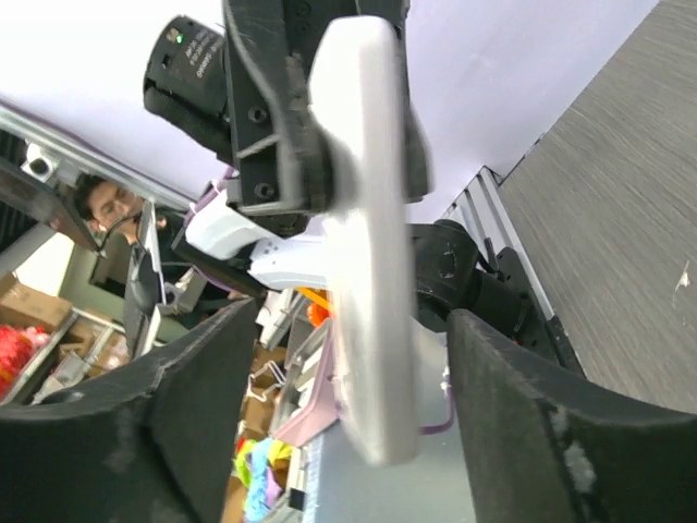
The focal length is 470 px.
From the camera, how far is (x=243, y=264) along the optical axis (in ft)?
1.787

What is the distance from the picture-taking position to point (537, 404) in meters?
0.075

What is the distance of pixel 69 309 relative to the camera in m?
3.731

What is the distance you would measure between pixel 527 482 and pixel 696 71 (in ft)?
1.564

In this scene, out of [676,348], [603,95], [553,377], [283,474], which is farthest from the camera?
[283,474]

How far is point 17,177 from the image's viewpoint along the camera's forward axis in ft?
2.144

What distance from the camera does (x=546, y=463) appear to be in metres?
0.072

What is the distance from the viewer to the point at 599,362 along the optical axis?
0.361m

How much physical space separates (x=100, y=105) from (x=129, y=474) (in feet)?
2.425

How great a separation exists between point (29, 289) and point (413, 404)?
4.341 metres

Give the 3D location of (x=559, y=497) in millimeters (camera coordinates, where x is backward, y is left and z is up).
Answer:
(-68, -31, -35)

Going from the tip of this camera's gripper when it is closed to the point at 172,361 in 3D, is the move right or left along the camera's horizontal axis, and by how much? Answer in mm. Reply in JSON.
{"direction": "left", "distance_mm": 36}

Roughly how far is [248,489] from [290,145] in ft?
9.424

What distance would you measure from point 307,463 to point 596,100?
0.675 meters

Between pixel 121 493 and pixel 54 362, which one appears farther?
pixel 54 362

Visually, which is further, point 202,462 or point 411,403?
point 411,403

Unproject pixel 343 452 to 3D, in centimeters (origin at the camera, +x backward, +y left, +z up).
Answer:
(-68.6, 0.7, -27.9)

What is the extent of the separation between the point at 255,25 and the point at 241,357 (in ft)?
0.392

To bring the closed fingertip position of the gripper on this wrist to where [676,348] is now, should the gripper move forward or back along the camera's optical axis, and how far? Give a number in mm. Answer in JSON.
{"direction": "forward", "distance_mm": 159}

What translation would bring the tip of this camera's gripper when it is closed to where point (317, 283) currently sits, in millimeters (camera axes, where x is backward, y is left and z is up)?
(-353, 33, -6)

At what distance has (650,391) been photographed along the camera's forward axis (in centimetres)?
31.1

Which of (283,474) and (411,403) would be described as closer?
(411,403)

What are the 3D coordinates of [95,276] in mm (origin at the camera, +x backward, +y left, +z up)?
(-4122, 2201, -127)

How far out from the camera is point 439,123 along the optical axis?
2.219 feet

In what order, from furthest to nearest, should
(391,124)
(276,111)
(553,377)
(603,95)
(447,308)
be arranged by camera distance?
(603,95), (447,308), (276,111), (391,124), (553,377)

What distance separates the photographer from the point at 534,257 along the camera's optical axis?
497 mm

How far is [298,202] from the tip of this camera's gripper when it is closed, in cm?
3.9
